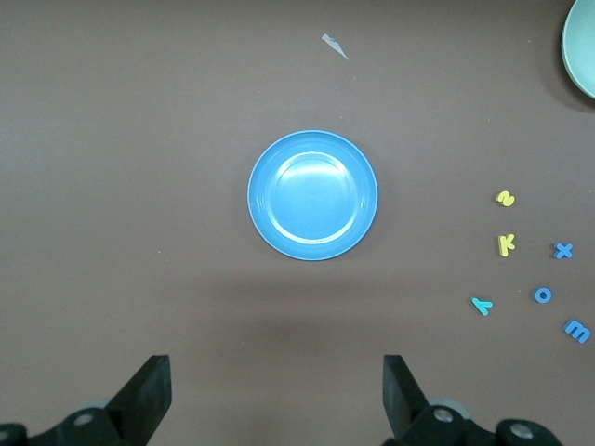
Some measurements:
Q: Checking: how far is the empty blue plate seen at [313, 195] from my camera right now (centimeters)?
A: 56 cm
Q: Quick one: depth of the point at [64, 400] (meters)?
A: 0.61 m
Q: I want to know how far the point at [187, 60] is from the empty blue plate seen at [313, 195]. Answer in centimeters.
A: 29 cm
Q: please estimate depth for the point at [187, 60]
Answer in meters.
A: 0.56 m
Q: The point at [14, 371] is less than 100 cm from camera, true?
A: yes
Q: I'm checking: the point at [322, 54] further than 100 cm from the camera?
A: no
